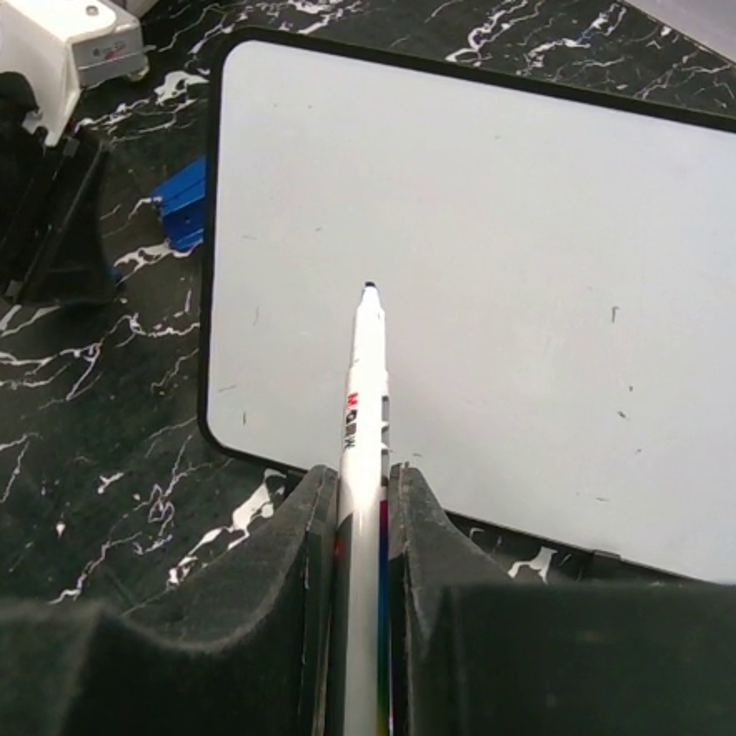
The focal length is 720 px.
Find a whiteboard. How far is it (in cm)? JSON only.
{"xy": [646, 265], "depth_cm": 29.4}
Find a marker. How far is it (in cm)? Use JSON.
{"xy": [357, 665], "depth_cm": 11.4}
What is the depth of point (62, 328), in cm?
45.1
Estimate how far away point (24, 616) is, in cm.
3.3
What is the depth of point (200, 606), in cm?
7.5
